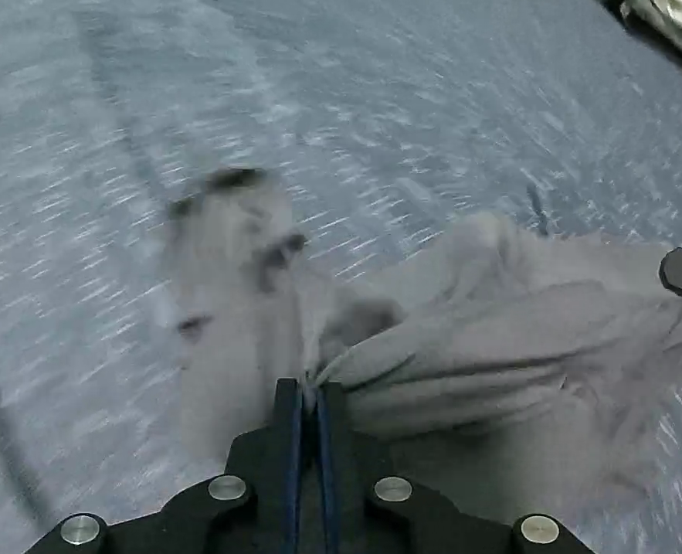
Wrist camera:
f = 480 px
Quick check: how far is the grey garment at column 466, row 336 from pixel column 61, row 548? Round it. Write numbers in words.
thirteen centimetres
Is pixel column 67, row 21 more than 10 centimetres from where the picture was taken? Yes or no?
yes
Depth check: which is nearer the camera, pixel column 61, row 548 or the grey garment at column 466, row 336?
pixel column 61, row 548
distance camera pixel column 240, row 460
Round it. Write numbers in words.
nine centimetres
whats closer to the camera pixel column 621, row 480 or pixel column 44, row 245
pixel column 621, row 480
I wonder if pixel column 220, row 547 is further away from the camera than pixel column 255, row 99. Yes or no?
no
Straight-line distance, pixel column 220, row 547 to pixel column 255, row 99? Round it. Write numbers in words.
twenty-five centimetres
